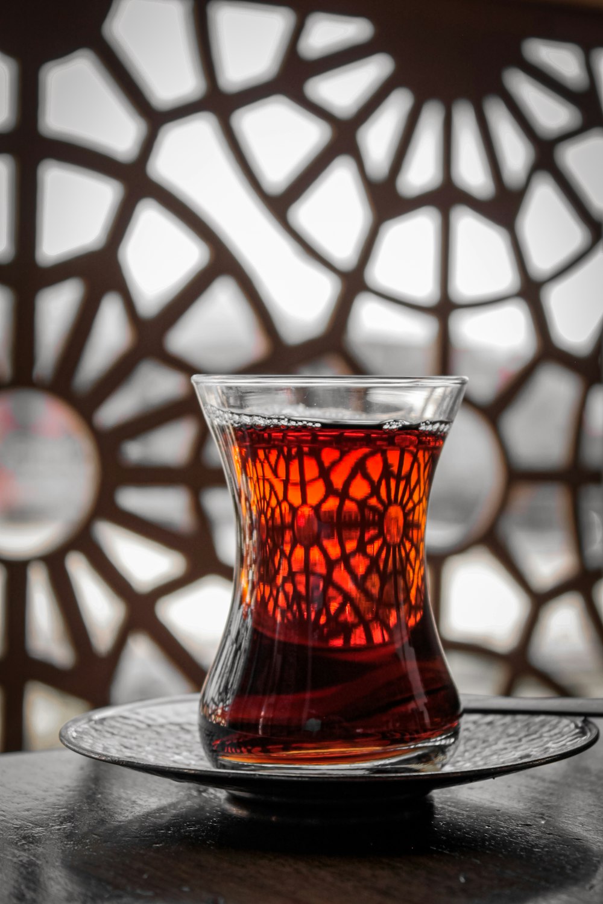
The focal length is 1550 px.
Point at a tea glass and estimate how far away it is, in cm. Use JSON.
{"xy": [328, 572], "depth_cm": 34.0}
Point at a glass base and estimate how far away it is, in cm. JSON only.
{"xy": [338, 754], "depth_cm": 32.6}
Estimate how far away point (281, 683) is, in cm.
33.3
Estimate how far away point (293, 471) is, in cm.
34.4
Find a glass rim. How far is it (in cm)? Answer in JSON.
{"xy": [318, 379], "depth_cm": 33.2}
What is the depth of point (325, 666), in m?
0.332
